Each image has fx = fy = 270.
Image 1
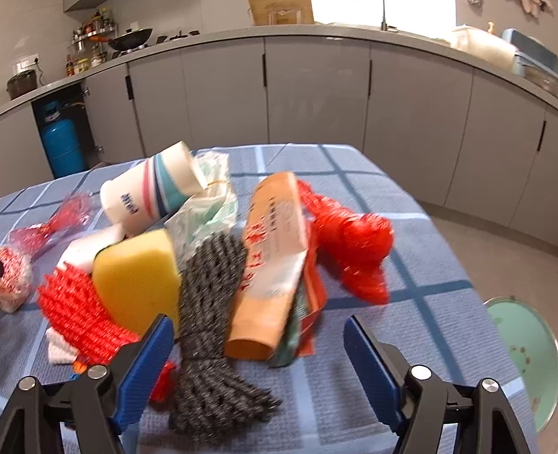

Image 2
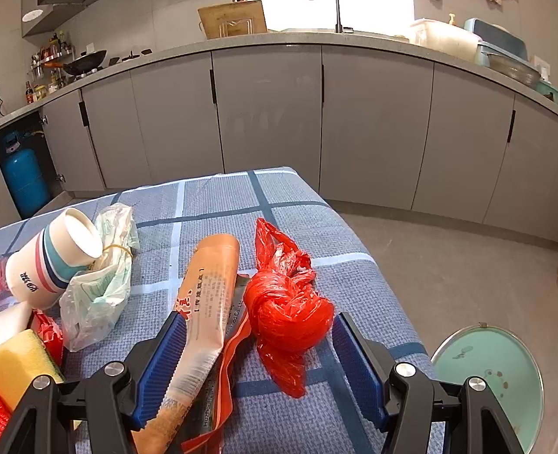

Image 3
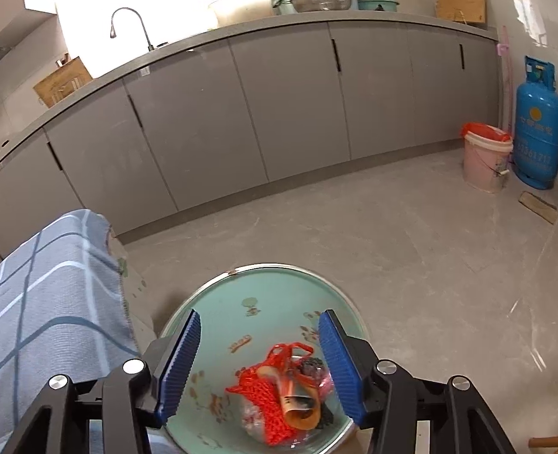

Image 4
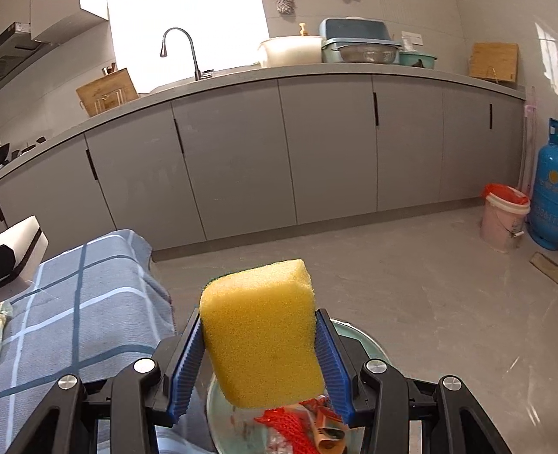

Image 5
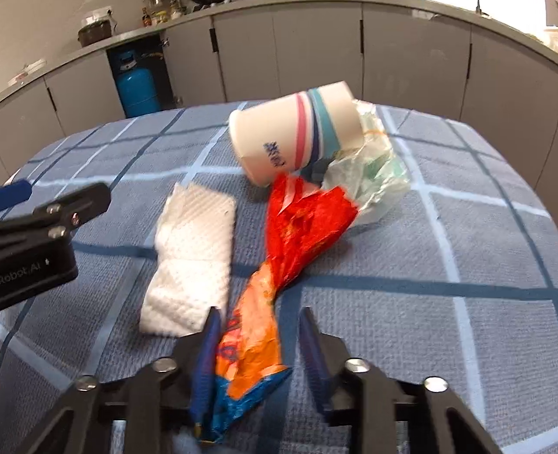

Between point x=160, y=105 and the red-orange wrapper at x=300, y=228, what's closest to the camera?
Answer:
red-orange wrapper at x=300, y=228
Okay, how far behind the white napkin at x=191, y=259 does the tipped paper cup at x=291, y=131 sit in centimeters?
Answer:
3.1
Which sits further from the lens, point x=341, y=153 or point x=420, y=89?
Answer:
point x=420, y=89
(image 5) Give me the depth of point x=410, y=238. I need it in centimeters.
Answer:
17.3
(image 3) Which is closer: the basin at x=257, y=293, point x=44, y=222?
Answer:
basin at x=257, y=293
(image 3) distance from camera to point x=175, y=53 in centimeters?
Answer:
80.6
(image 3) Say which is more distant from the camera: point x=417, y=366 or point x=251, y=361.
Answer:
point x=417, y=366
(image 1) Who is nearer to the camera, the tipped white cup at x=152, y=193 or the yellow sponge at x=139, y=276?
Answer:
yellow sponge
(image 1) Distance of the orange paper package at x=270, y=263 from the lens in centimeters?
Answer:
18.2
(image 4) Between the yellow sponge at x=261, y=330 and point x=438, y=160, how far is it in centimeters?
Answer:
142.4
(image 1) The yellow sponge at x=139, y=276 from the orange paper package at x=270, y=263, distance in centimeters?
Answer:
8.6
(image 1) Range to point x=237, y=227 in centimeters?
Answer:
26.8
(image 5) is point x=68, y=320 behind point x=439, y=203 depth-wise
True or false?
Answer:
false
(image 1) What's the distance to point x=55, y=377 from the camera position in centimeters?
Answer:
12.0
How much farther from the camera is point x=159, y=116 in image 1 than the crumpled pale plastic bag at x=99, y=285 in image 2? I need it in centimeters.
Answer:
112.5
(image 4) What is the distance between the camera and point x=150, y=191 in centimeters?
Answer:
108.4
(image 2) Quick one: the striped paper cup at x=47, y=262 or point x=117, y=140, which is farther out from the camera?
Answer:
point x=117, y=140
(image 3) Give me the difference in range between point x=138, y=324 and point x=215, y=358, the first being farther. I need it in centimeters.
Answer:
9.7
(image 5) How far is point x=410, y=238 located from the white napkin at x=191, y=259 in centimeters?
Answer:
14.5
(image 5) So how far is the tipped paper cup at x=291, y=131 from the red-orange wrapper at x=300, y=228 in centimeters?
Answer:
7.4
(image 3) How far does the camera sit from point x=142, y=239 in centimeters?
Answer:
121.7
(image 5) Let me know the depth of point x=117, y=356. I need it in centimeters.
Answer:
11.5
